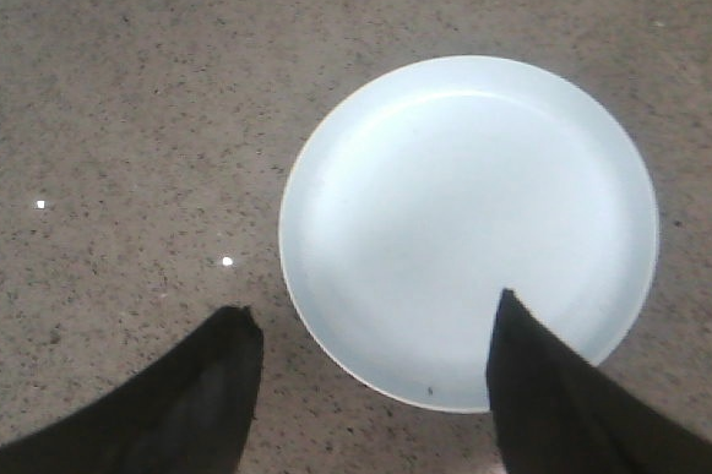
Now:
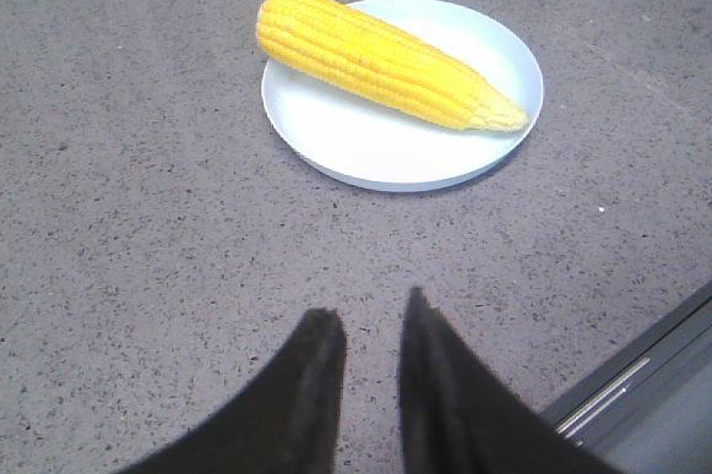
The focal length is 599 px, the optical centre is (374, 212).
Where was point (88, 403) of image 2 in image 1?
out of view
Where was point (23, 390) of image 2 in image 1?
out of view
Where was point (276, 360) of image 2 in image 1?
on the gripper
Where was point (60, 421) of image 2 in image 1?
out of view
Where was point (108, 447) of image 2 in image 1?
out of view
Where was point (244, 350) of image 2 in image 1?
out of view
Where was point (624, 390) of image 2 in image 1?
out of view
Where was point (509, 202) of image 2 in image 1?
hidden
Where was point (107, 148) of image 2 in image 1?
[106, 337]
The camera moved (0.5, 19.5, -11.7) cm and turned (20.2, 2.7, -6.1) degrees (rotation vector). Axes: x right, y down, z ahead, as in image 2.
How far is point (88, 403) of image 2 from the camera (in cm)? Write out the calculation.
Same point in image 1: out of view, so can't triangulate
Estimated depth ≈ 28.4 cm
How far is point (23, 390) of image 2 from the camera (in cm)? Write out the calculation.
Same point in image 1: out of view, so can't triangulate
Estimated depth ≈ 28.9 cm
